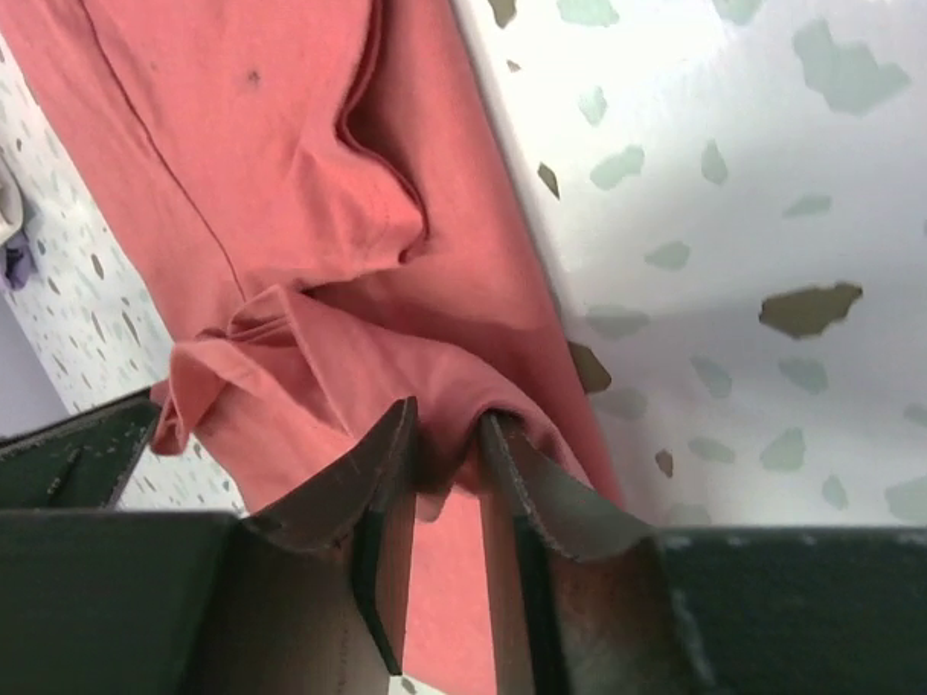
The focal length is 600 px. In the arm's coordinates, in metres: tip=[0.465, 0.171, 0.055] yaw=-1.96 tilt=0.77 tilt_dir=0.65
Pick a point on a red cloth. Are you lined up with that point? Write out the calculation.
Red cloth: at (275, 131)
Where the gripper would land if lowered vertically: (491, 378)
Gap right in the picture ≈ -0.101 m
Gap up in the picture ≈ 0.051 m
Picture right, in the arm's axes = (cos(yaw), sin(yaw)) = (cos(-1.96), sin(-1.96)) = (-0.379, -0.925)
Picture up, in the arm's axes = (-sin(yaw), cos(yaw)) = (0.925, -0.379)
Move = gap right × picture right + gap up × picture up = -0.101 × (-0.379, -0.925) + 0.051 × (0.925, -0.379) = (0.085, 0.074) m
New position = tip + move = (0.465, 0.171) + (0.085, 0.074) = (0.550, 0.245) m
Length of the move = √(0.085² + 0.074²) = 0.113 m
Lined up (within 0.02 m)? 0.113 ≥ 0.02, so no
